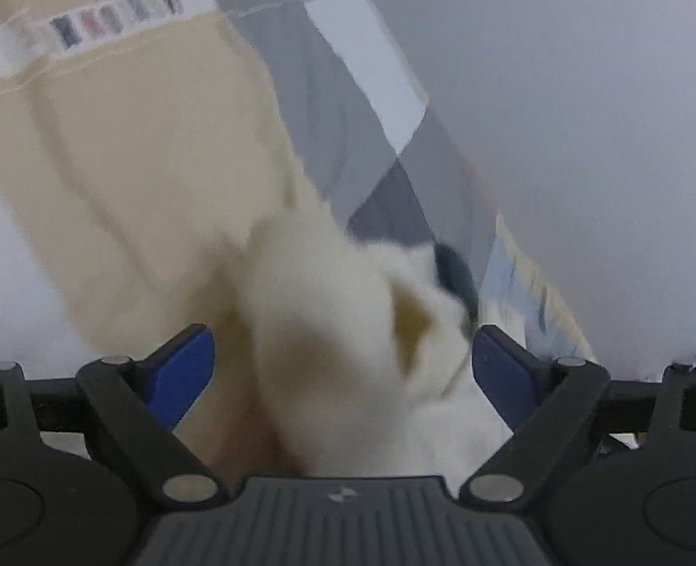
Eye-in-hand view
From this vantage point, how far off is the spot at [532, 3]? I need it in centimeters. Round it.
It's 100 cm away.
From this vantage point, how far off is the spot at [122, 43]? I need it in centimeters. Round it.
It's 28 cm away.
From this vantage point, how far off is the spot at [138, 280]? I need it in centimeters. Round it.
It's 24 cm away.
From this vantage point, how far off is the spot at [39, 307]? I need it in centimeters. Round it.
It's 20 cm away.
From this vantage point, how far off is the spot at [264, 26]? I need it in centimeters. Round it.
It's 42 cm away.
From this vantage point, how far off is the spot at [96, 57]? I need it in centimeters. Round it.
It's 26 cm away.
